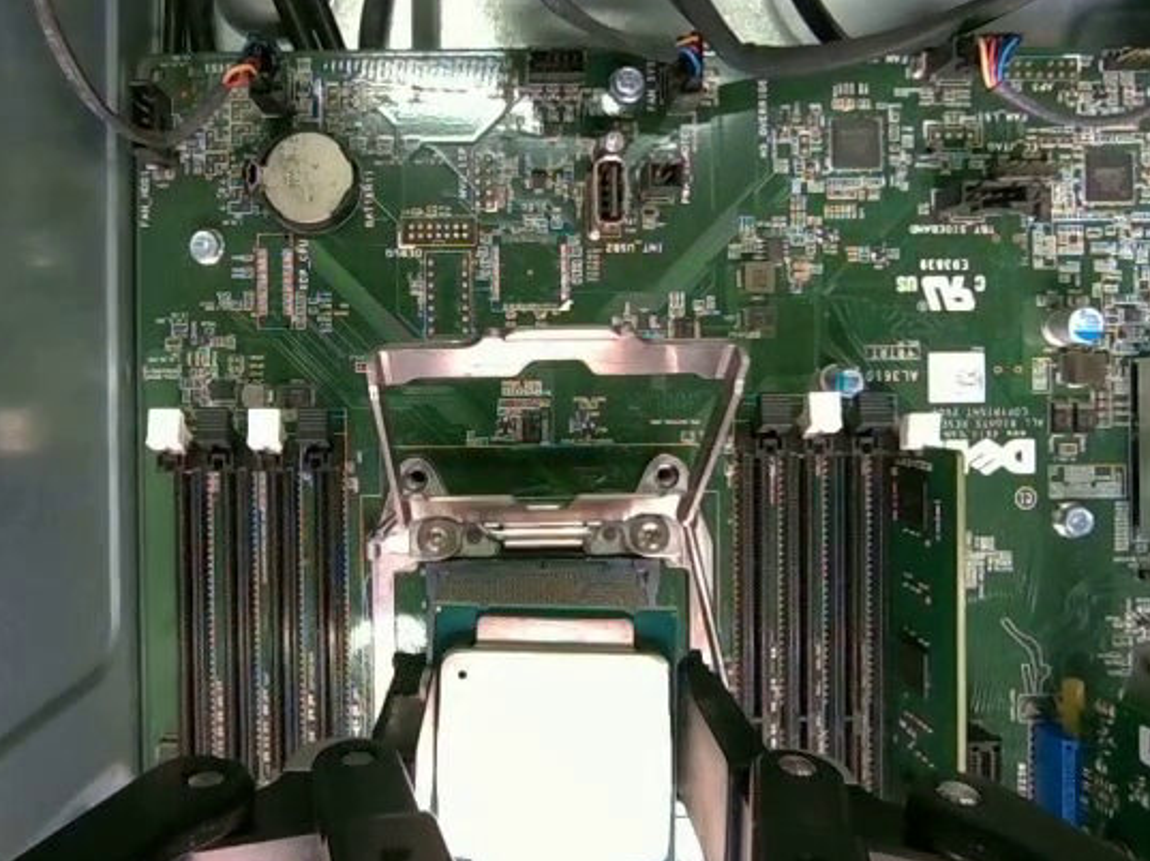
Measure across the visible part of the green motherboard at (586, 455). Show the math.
Real span ≈ 21.7 cm
Opposite edges: (149, 446), (1136, 467)
Span in pixels = √((1136 - 149)² + (467 - 446)²) = 987 px
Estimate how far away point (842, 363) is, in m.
0.191
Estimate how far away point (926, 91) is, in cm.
19.0
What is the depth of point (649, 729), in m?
0.145
